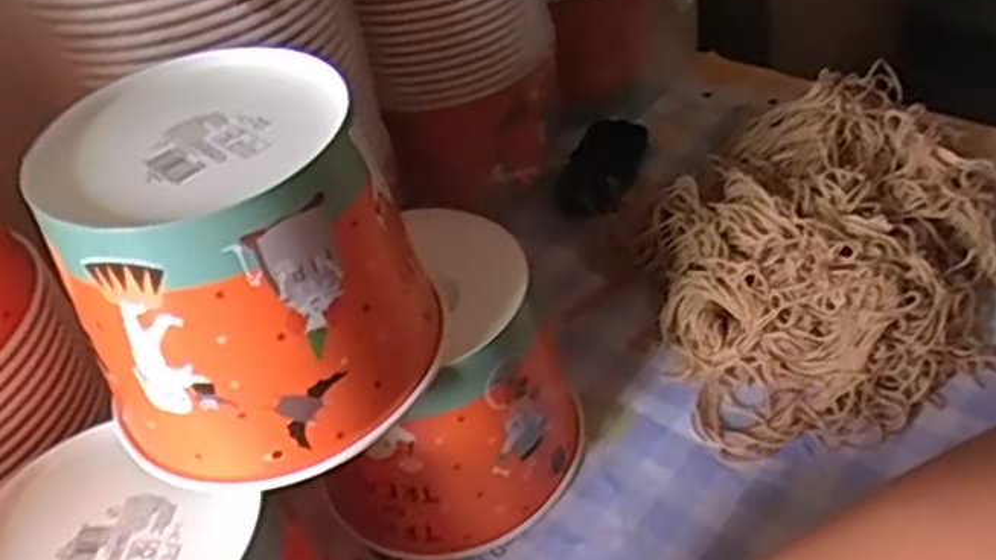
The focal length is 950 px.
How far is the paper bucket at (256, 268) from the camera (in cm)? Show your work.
Edges: (152, 65), (323, 474)
Physical size ≈ 19.7 cm
Size in the image = √((323 - 152)² + (474 - 65)²) = 443 px
Distance from the camera = focal length · physical size / size in the image = 950 · 19.7 / 443 = 42.2 cm
